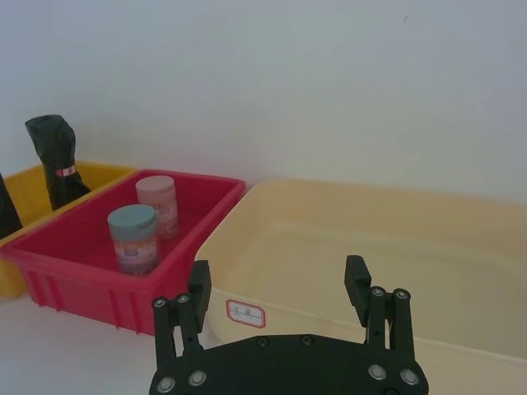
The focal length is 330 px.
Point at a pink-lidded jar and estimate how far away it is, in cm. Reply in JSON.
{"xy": [156, 189], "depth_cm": 41.6}
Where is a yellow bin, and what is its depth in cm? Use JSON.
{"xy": [26, 185], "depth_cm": 50.6}
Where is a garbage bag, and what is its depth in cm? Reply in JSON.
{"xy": [52, 135], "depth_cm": 42.0}
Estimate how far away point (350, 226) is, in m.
0.460
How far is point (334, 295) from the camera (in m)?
0.361
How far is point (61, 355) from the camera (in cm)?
29.4
